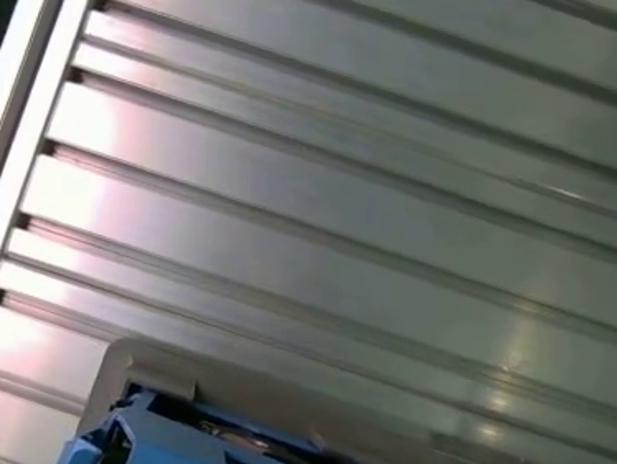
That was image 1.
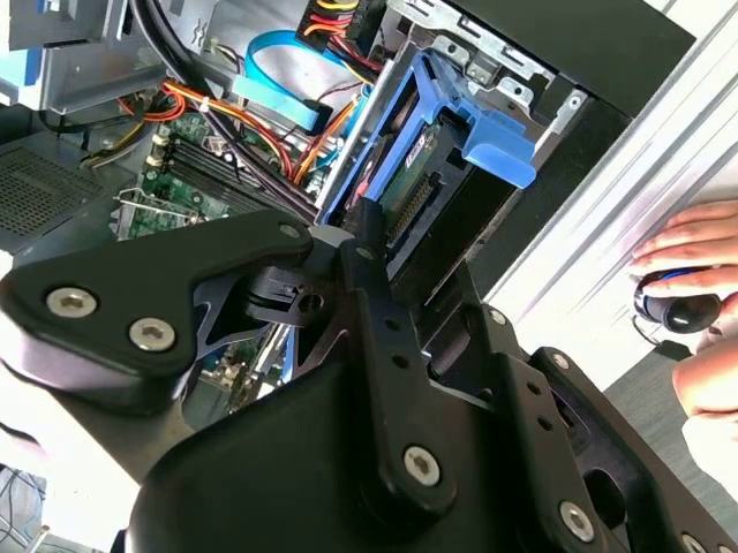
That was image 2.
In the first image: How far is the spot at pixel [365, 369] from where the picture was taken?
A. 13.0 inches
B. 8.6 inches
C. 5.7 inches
A.
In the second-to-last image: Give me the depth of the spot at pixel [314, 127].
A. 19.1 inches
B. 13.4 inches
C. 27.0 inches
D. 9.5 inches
B.
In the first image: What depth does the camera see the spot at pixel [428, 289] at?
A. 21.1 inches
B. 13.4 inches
B.
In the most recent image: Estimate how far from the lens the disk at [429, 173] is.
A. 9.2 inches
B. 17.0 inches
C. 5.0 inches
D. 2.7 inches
C.
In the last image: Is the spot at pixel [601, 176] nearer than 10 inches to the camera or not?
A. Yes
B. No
B.
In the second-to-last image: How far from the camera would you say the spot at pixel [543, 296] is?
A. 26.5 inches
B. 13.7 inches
B.
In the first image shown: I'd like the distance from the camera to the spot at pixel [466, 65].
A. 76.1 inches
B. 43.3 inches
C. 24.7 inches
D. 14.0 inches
D.
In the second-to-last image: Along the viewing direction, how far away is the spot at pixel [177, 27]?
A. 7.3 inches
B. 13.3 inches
B.
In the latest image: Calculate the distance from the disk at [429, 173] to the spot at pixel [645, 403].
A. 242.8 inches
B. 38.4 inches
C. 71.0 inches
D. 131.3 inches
C.
